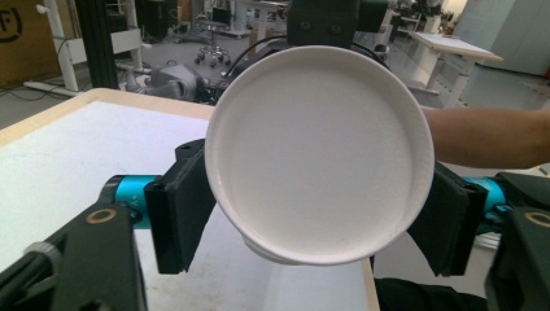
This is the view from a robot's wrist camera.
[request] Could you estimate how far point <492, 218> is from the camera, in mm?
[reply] 70 mm
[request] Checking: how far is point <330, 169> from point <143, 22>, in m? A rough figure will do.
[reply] 4.00 m
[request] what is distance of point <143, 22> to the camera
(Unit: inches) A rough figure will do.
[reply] 133 in
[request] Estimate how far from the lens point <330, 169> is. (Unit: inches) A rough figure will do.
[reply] 3 in
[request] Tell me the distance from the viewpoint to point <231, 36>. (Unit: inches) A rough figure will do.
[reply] 161 in
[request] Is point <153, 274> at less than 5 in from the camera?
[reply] nope
